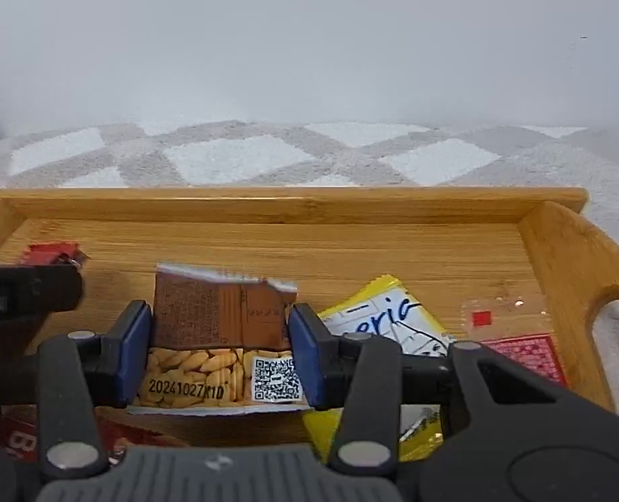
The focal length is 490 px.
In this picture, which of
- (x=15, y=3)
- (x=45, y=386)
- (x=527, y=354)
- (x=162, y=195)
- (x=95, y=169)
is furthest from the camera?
(x=15, y=3)

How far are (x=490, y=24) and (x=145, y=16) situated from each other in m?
0.317

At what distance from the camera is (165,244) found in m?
0.256

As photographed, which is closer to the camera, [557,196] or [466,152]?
[557,196]

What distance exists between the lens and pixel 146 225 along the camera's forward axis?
0.270 meters

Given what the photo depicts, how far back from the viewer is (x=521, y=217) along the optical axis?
0.252 m

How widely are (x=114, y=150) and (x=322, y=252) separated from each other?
23.5 centimetres

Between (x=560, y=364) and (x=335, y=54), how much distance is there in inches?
13.32

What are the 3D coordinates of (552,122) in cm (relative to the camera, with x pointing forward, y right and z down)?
(44.6, 24.7, -11.8)

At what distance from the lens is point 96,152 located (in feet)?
1.278

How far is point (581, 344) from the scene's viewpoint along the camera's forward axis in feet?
0.593

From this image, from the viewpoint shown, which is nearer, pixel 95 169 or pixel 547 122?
pixel 95 169

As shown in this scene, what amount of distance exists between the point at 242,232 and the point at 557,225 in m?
0.163

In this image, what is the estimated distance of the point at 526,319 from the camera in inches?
8.05

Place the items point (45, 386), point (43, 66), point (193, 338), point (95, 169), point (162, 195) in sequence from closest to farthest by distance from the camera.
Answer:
point (45, 386) < point (193, 338) < point (162, 195) < point (95, 169) < point (43, 66)

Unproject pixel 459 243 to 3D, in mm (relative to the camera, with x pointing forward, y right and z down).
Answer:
(247, 77, -3)

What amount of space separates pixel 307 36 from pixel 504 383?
393mm

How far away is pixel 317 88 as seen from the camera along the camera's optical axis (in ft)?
1.458

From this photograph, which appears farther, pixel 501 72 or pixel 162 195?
pixel 501 72

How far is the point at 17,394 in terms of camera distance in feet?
0.263

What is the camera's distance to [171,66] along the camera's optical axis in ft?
1.435

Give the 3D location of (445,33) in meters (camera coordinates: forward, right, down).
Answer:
(0.403, 0.127, -0.187)
